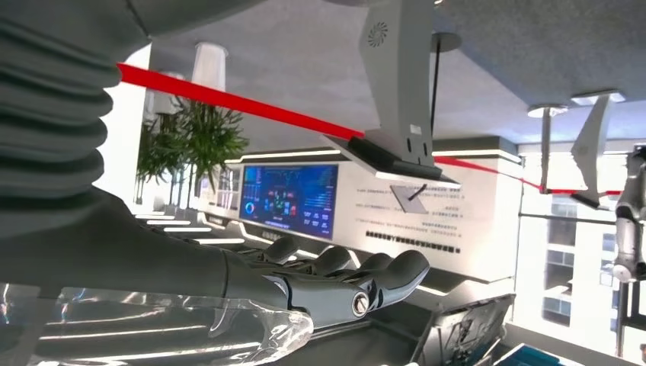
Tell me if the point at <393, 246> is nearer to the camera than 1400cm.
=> yes
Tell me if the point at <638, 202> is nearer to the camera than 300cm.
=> yes
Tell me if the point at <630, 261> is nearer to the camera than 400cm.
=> yes
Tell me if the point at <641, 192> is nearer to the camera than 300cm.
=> yes
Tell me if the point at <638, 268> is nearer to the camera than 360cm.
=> yes
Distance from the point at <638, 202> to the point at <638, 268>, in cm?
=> 32.0
